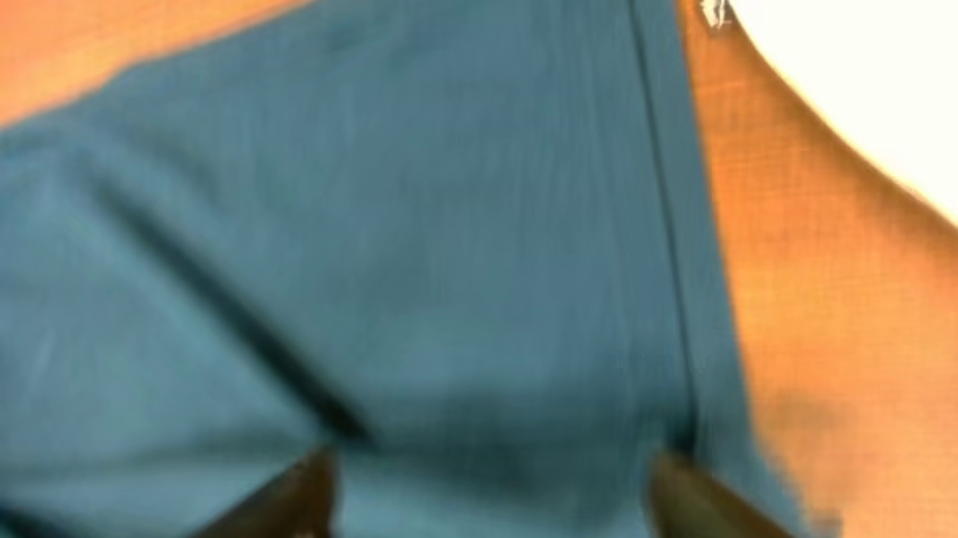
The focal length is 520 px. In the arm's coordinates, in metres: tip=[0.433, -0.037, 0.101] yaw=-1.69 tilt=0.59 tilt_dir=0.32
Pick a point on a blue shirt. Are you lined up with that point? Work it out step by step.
Blue shirt: at (396, 237)
Spot straight below the gripper: (581, 400)
Gap right in the image ≈ -0.082 m
Gap up in the image ≈ 0.067 m
Image right, in the arm's axes = (cos(yaw), sin(yaw)) = (cos(-1.69), sin(-1.69)) = (-0.119, -0.993)
Image up, in the arm's axes = (-sin(yaw), cos(yaw)) = (0.993, -0.119)
Move = gap right × image right + gap up × image up = -0.082 × (-0.119, -0.993) + 0.067 × (0.993, -0.119) = (0.076, 0.073) m
Target = tip + move = (0.433, -0.037) + (0.076, 0.073) = (0.509, 0.036) m
Length of the move = √(0.076² + 0.073²) = 0.105 m
Lined up (within 0.02 m)? 0.105 ≥ 0.02, so no
